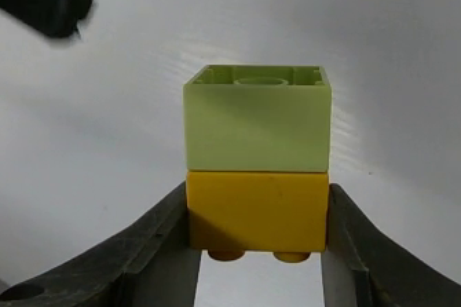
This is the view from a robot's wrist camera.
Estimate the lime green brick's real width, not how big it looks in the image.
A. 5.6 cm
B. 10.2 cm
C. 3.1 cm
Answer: C
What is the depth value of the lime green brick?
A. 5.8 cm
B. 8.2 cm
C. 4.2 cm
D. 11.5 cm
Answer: D
